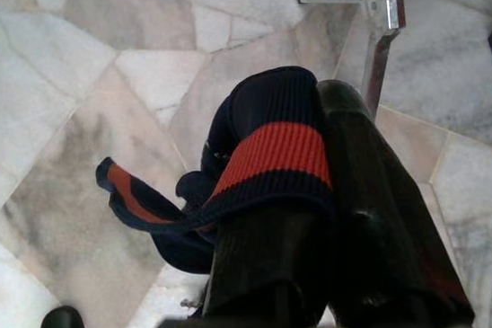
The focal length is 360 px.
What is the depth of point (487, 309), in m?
0.664
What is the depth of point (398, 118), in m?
0.735
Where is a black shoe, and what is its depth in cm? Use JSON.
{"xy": [64, 321], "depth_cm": 60.3}
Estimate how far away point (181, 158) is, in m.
0.693
